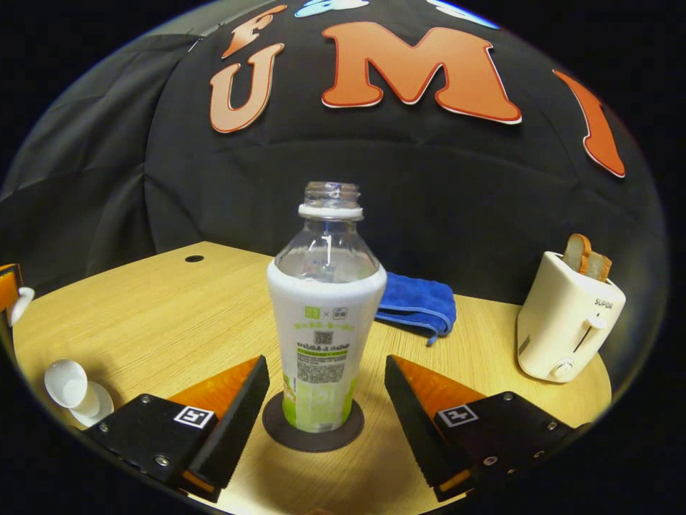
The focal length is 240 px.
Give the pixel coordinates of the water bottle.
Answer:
[326, 314]

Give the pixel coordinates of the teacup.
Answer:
[72, 390]

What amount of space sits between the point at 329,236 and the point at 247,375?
0.327 ft

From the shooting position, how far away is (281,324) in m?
0.09

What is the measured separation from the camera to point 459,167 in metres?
0.29

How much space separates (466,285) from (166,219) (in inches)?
32.19

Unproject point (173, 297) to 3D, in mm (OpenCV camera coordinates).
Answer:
(-276, 74, 297)

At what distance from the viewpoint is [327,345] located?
88mm

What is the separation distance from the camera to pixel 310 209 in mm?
85

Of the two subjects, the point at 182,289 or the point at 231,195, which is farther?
the point at 231,195

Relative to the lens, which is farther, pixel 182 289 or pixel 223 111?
pixel 223 111

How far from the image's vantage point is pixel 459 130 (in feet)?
0.85

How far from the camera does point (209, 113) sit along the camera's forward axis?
1.370ft

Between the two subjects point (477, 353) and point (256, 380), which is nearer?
point (256, 380)

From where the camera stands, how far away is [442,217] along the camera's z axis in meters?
0.33

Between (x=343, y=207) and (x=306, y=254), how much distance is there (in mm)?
24

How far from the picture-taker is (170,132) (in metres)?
0.44

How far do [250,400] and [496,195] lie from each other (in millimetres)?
396

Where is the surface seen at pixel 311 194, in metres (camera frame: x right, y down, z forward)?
(-0.012, -0.028, 0.087)
